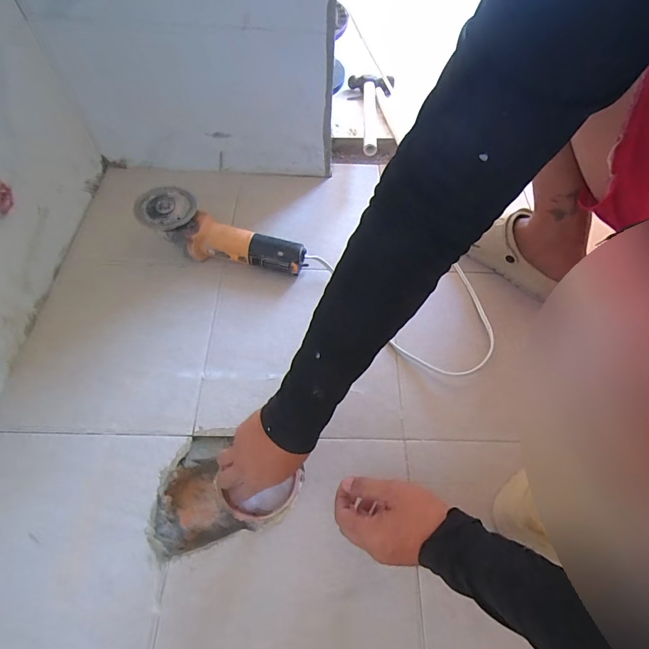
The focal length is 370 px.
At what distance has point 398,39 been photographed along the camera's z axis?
1302 mm

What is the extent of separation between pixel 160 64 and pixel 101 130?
178 mm

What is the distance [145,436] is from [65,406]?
0.397 ft

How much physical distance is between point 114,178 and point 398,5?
44.43 inches

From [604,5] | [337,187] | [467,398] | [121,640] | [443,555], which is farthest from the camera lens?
[337,187]

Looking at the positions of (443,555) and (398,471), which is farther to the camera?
(398,471)

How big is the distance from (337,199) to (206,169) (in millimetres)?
273

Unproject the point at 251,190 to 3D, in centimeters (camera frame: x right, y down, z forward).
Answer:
(-14.9, -27.4, 75.5)

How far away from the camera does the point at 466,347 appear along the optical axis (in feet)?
1.923

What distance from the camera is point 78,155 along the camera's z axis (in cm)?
69.5

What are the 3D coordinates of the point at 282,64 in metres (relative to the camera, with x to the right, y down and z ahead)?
(-0.068, -0.414, 0.589)

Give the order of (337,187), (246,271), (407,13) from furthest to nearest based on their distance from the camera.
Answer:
(407,13), (337,187), (246,271)

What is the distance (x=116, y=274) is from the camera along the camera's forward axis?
62.2 cm

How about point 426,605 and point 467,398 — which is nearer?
point 426,605

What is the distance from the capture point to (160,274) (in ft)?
2.084

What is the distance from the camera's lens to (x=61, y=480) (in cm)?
46.5

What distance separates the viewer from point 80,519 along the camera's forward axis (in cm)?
44.6

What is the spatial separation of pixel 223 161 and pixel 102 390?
477mm

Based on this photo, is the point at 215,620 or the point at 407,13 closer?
the point at 215,620

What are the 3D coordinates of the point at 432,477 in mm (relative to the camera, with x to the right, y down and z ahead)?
(141, 201, 487)

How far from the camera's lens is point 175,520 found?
493 millimetres

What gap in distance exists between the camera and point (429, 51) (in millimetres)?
1391

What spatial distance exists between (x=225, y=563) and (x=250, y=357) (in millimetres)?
266
